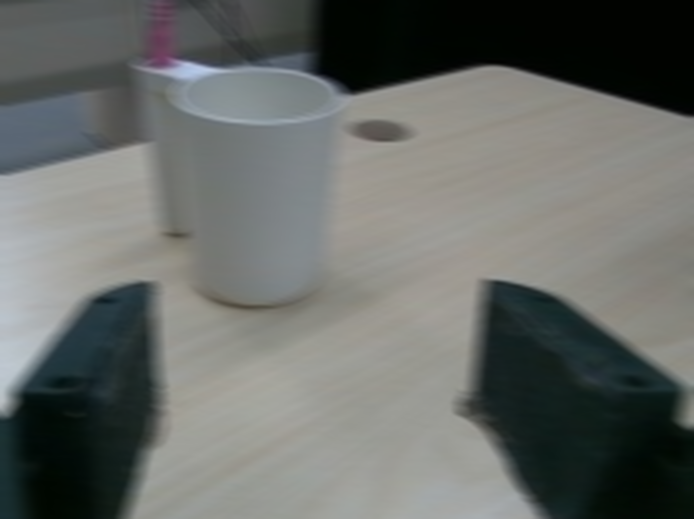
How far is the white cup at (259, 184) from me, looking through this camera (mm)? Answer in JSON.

{"value_mm": 253}

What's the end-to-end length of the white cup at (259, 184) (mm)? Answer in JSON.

{"value_mm": 117}

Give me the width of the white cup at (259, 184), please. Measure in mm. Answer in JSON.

{"value_mm": 67}

